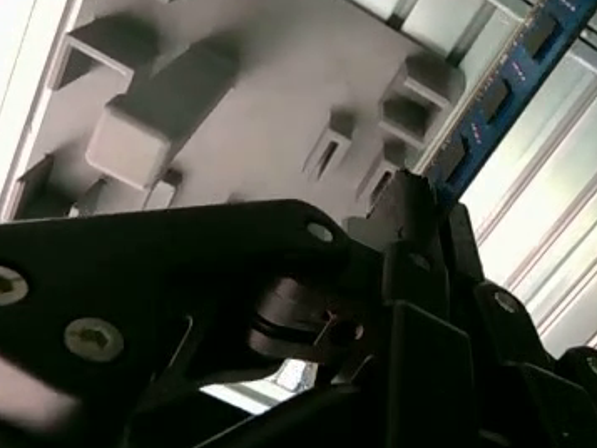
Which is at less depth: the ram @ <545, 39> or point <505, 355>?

Point <505, 355>.

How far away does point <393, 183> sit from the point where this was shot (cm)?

15.8 centimetres.

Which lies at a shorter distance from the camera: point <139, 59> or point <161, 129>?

Point <161, 129>.

